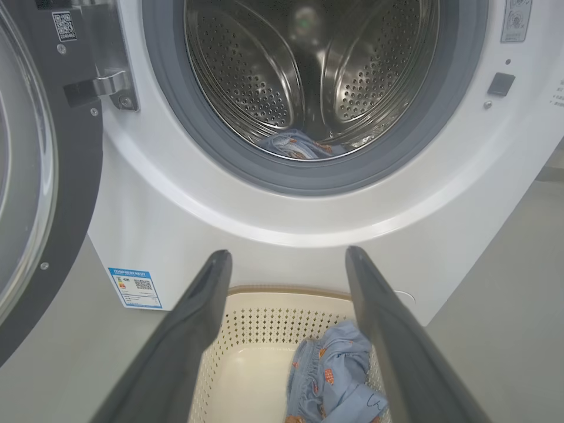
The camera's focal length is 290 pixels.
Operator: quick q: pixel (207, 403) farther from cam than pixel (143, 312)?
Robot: No
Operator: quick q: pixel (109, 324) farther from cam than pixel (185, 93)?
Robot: Yes
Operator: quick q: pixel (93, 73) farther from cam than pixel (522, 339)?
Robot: No
